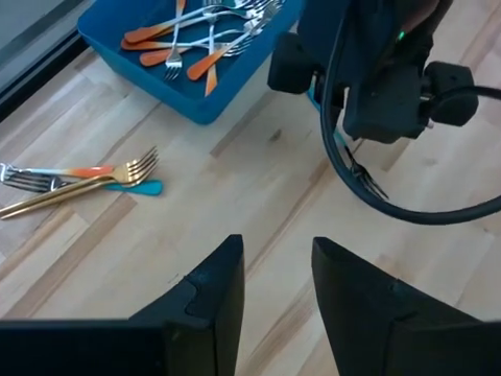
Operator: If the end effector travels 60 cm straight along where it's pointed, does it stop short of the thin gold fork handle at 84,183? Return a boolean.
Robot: false
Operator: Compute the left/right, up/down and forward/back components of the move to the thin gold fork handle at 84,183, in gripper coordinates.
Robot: 19.8 cm left, 6.7 cm down and 26.6 cm forward
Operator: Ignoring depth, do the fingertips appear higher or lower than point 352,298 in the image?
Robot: higher
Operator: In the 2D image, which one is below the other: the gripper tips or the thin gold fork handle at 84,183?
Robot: the gripper tips
